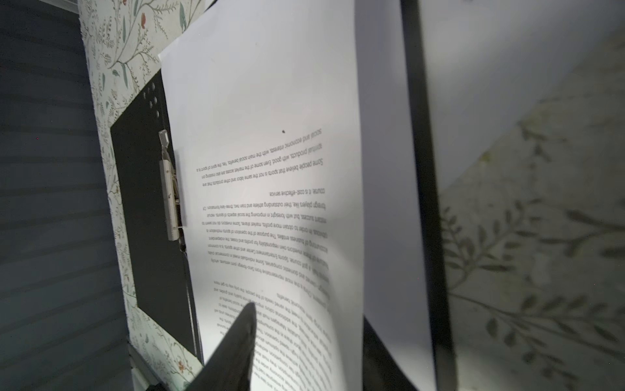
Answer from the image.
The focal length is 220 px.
- Would you say the spot at pixel column 389, row 230 is behind the spot at pixel column 107, row 133, depth-wise, from the camera's view?
- no
- Is the separation between the spot at pixel column 131, row 190 and the camera under 30 inches?
- yes
- What's the distance to the spot at pixel column 300, row 166 from the camera position? Roughly is fine. Reply in plain English.
- Roughly 5 inches from the viewpoint.
- Tell me if the spot at pixel column 467, row 179 is beyond 2 inches from the camera.
- yes
- Say which is nearer to the lens: the spot at pixel column 53, row 338 or the spot at pixel column 325, row 323. Reply in plain English.
- The spot at pixel column 325, row 323 is in front.
- Based on this photo, what's the distance between the spot at pixel column 467, row 179 and the spot at pixel column 53, row 338? Roughly is fine. Reply in plain English.
- I'd say 28 inches.
